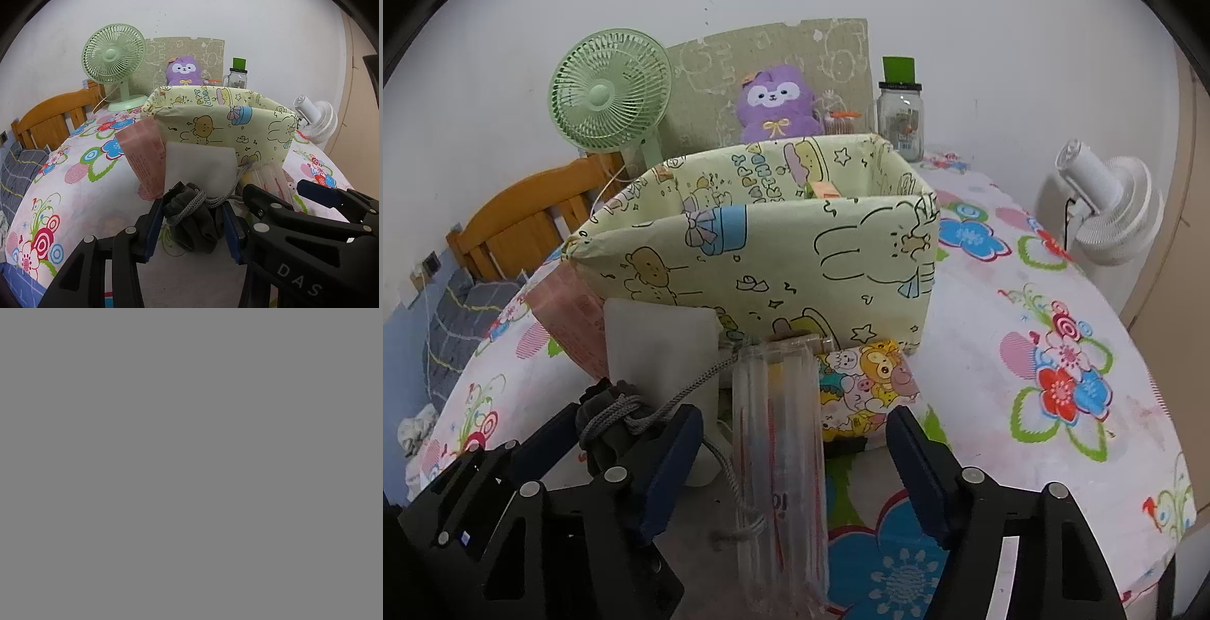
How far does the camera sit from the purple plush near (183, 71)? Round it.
Roughly 47 centimeters.

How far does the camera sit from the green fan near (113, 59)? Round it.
Roughly 30 centimeters.

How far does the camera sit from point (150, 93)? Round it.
Roughly 60 centimeters.

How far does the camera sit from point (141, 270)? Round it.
Roughly 10 centimeters.

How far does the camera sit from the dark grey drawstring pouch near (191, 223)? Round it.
Roughly 10 centimeters.

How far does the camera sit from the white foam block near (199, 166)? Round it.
Roughly 13 centimeters.

